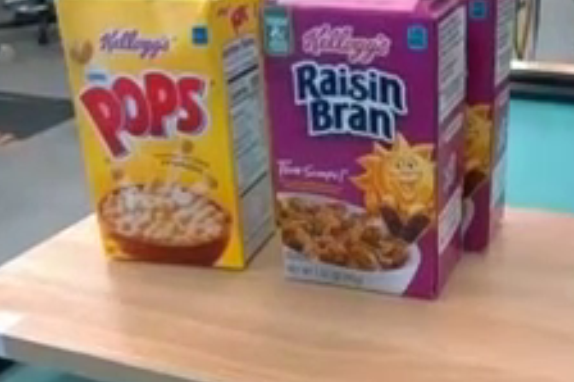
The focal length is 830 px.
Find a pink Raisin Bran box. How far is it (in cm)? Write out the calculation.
Position in the image: (365, 39)
Edge pixels: (272, 139), (462, 139)
Span in the image = 462 - 272 = 190 px
Physical span ≈ 7.8 cm
Distance from the camera = focal length * physical span / span in the image = 830 * 7.8 / 190 = 34.1 cm
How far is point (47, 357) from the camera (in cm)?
33.5
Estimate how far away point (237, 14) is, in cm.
35.5
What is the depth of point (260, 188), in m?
0.388
